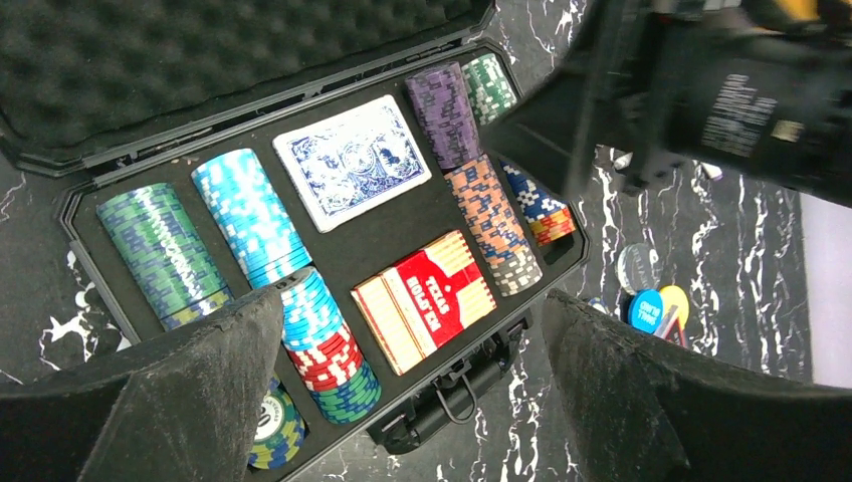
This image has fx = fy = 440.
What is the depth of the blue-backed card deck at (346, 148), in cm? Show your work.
Physical size ≈ 6.5 cm
Opposite edges: (331, 117), (375, 205)
Size in pixels = √((375 − 331)² + (205 − 117)²) = 98 px
Depth = focal length × physical size ÷ size in pixels = 440 × 6.5 ÷ 98 = 29.2 cm
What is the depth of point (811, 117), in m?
0.157
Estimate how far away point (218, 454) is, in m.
0.102
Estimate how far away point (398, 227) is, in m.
0.304
